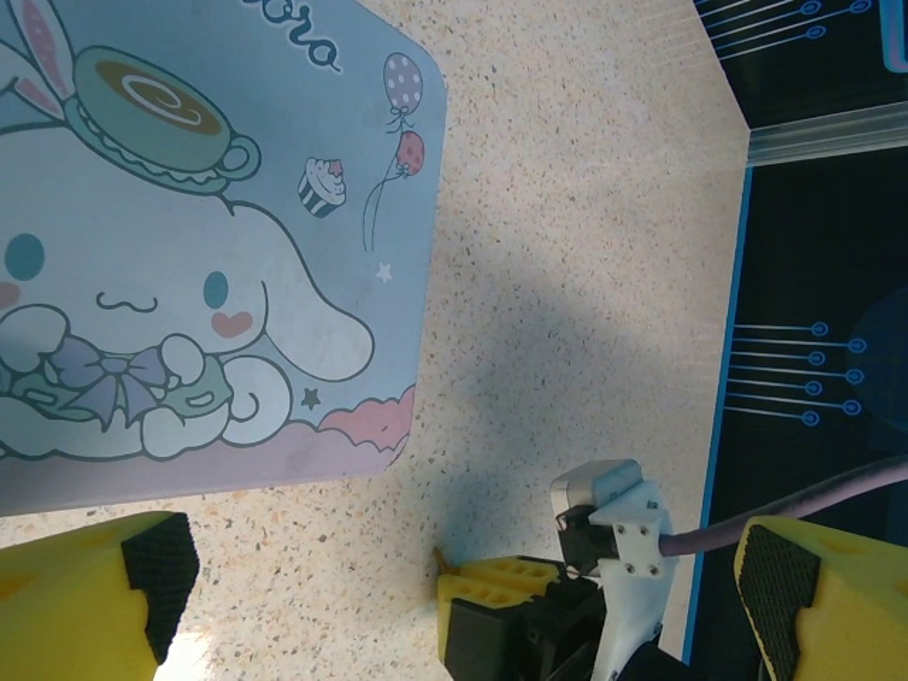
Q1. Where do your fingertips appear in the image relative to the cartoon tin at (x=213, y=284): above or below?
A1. below

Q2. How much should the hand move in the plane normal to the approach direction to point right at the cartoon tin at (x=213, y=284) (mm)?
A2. 55 millimetres to the left / 28 millimetres up

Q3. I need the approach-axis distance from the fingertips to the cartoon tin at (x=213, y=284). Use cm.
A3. 5 centimetres

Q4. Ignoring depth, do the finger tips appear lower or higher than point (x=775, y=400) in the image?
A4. lower

